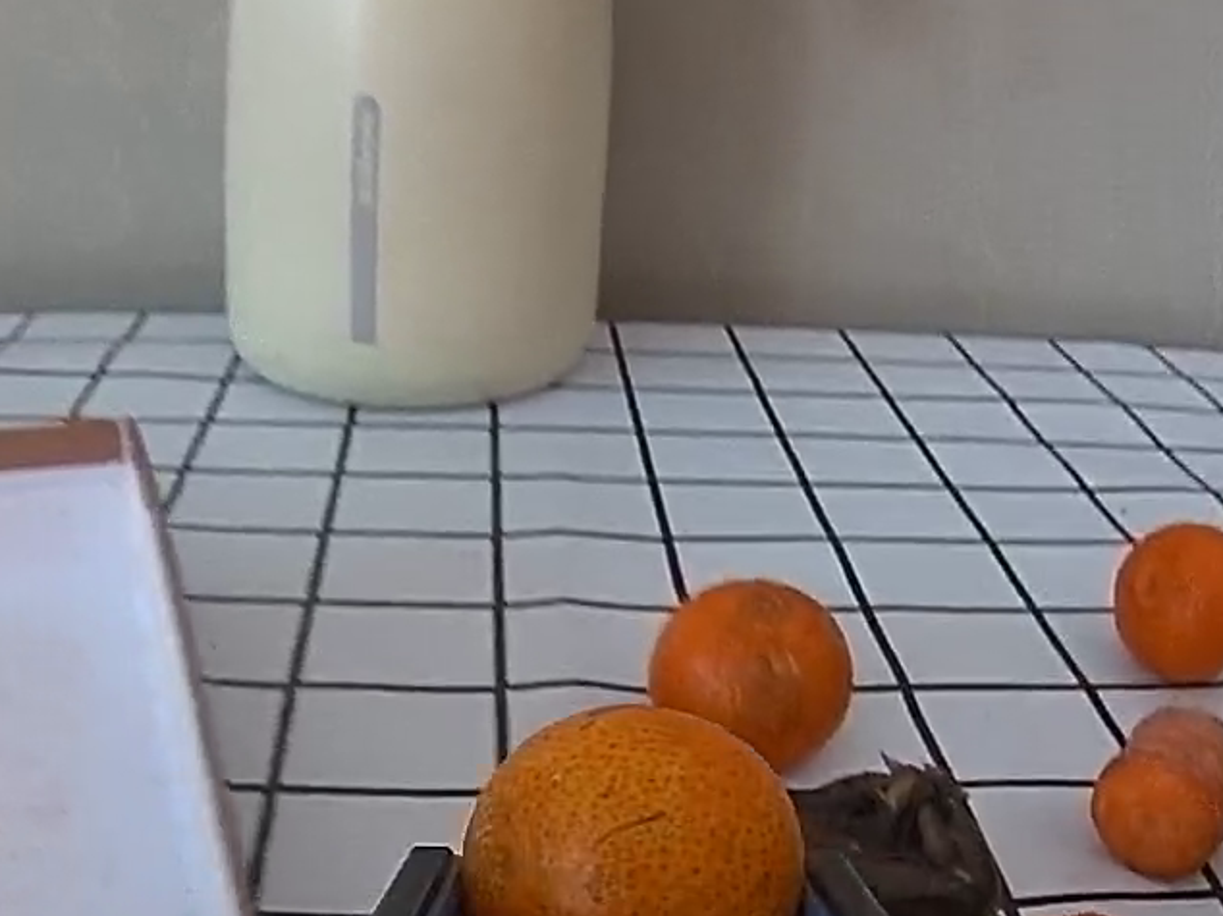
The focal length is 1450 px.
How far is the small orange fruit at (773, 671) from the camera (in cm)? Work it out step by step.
Actual span ≈ 4.1 cm
Edge pixels: (670, 615), (845, 710)
Span in pixels = √((845 - 670)² + (710 - 615)²) = 199 px
Distance from the camera = focal length · actual span / span in pixels = 1450 · 4.1 / 199 = 29.9 cm
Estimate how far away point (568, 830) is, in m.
0.134
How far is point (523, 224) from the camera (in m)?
0.466
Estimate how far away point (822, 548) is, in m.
0.406
